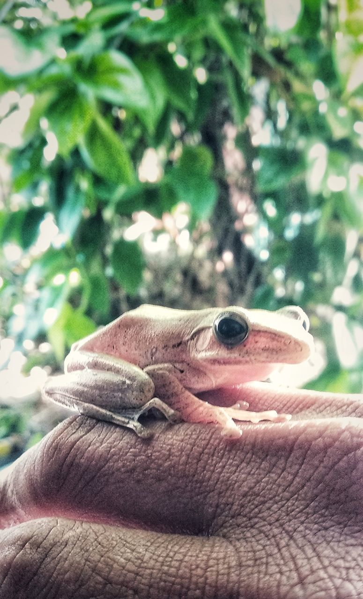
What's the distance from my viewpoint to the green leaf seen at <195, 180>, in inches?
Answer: 26.6 in
